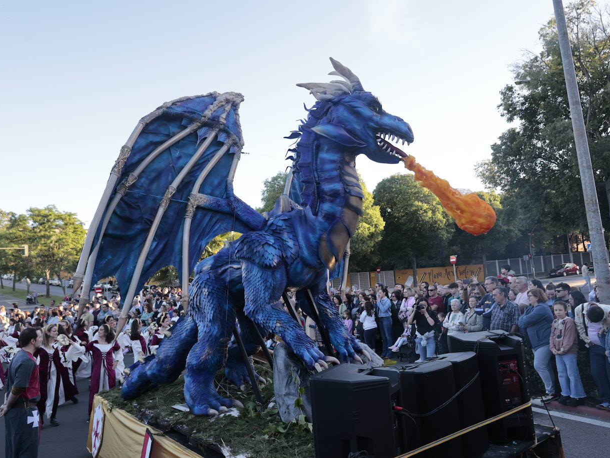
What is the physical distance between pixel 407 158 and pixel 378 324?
6.65 metres

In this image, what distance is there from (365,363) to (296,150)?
1881 mm

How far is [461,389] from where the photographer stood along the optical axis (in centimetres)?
292

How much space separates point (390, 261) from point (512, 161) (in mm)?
14420

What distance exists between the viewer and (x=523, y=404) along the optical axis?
3.26 meters

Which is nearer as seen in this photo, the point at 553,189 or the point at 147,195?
the point at 147,195

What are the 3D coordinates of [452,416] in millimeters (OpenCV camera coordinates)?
(910, 1157, 2798)

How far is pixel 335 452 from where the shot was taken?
7.60 ft

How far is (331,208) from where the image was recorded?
3594 mm

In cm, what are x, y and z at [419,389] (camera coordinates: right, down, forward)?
(69, 96, 271)

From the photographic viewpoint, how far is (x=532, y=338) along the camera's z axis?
5942mm

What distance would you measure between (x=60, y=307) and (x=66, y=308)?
0.85 meters

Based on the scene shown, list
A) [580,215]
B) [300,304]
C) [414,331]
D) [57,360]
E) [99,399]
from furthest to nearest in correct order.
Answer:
[580,215] > [414,331] > [57,360] > [99,399] > [300,304]

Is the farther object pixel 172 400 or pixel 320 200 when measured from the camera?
pixel 172 400

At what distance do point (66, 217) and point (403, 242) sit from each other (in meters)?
24.4

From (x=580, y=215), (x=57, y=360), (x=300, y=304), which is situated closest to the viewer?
(x=300, y=304)

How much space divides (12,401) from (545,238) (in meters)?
36.7

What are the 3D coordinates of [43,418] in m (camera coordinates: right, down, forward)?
(-3.90, 2.82, 6.92)

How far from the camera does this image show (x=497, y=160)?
16973mm

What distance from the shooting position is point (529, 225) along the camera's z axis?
83.1 ft

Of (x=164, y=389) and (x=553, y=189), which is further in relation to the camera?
(x=553, y=189)

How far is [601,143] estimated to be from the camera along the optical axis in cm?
1388

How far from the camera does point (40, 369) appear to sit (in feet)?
21.7
